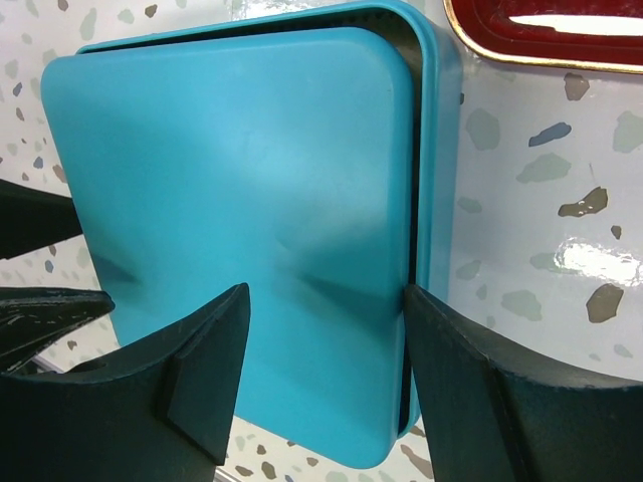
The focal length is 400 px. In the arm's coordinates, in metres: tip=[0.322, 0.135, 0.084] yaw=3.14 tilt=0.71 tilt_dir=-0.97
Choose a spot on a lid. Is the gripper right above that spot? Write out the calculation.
Lid: pixel (242, 160)
Spot straight below the gripper: (331, 289)
Gap right in the picture: about -0.037 m
Gap up in the picture: about 0.048 m
Picture right, in the arm's axes = (cos(yaw), sin(yaw)) = (cos(3.14), sin(3.14)) = (-1.000, 0.002)
Picture up, in the arm's axes = (-sin(yaw), cos(yaw)) = (-0.002, -1.000)
Move = gap right * picture right + gap up * picture up = -0.037 * (-1.000, 0.002) + 0.048 * (-0.002, -1.000) = (0.037, -0.048) m
Goal = tip + move = (0.322, 0.135) + (0.037, -0.048) = (0.359, 0.087) m
Length of the move = sqrt(0.037^2 + (-0.048)^2) = 0.061 m
Lined up (within 0.02 m)? 0.061 >= 0.02, so no
